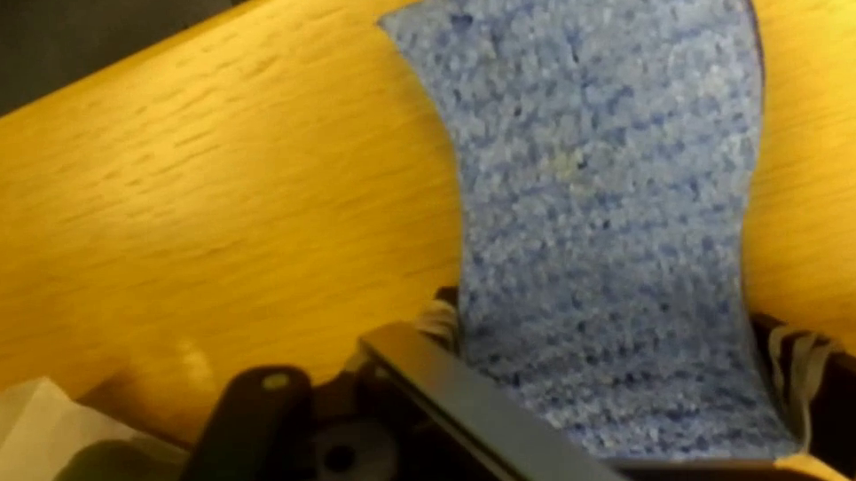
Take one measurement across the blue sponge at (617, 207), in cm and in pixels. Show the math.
True size ≈ 6.1 cm
Edge pixels: (462, 246), (753, 174)
Size in pixels = √((753 − 462)² + (246 − 174)²) = 300 px
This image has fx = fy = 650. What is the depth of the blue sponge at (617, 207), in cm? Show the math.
Depth = focal length × true size ÷ size in pixels = 650 × 6.1 ÷ 300 = 13.2 cm
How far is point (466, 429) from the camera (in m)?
0.095
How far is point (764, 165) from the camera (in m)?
0.149
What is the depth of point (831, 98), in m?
0.145
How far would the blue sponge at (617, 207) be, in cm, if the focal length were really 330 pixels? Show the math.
Depth = focal length × true size ÷ size in pixels = 330 × 6.1 ÷ 300 = 6.7 cm
